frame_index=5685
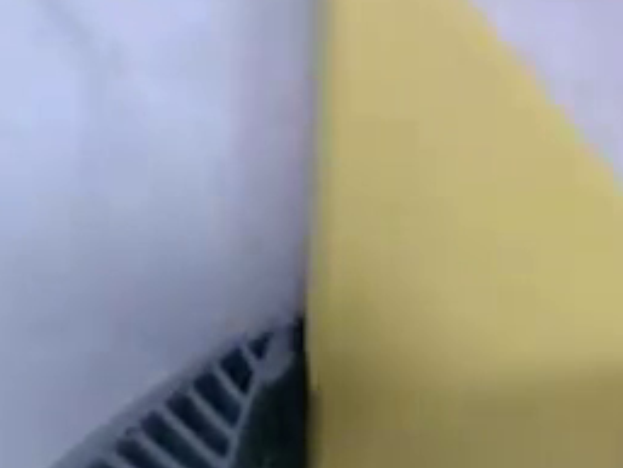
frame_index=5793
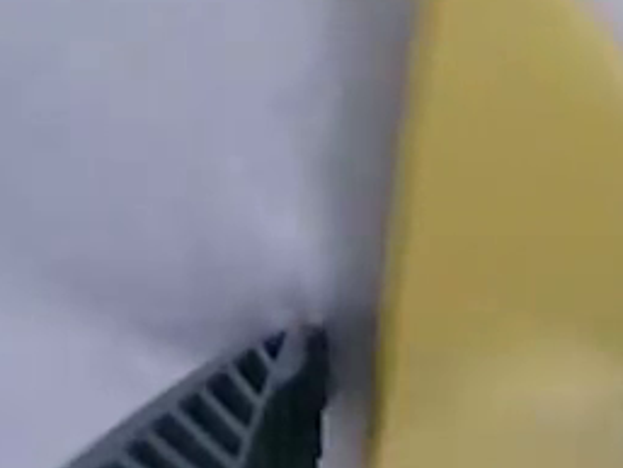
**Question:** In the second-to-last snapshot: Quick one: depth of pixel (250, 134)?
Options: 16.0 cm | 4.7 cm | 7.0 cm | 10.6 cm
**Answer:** 10.6 cm

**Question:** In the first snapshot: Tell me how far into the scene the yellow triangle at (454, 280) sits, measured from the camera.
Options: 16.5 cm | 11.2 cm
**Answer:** 11.2 cm

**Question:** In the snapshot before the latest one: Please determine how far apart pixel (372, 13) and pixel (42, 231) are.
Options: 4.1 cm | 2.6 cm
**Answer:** 4.1 cm

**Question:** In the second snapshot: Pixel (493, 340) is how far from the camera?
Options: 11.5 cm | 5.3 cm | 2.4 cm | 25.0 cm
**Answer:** 11.5 cm

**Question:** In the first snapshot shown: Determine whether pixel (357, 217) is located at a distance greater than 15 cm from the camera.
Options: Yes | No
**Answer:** No

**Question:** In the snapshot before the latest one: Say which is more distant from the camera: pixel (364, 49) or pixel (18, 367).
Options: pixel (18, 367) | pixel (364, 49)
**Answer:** pixel (18, 367)

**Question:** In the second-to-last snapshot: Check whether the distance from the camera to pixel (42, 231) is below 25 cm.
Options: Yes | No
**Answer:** Yes

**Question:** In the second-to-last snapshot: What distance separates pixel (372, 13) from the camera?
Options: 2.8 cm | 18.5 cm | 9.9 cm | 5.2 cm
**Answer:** 9.9 cm

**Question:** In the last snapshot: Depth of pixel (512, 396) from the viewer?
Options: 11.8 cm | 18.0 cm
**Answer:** 11.8 cm

